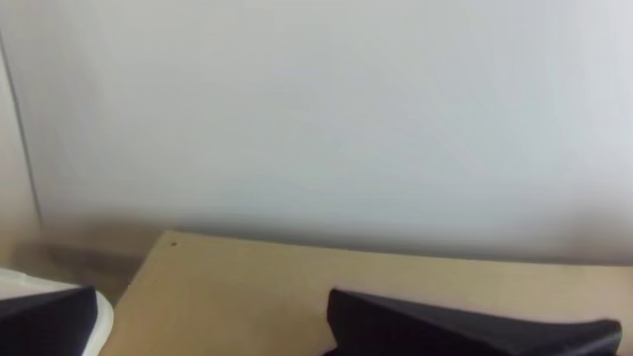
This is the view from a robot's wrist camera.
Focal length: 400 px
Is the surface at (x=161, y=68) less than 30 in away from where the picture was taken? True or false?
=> true
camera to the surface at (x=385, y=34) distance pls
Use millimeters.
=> 491 mm
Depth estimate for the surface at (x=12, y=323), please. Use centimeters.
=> 5.2 cm
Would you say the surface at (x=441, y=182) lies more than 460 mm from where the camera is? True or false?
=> true
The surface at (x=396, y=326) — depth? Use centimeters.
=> 7.8 cm
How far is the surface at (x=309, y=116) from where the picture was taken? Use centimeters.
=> 55.0 cm
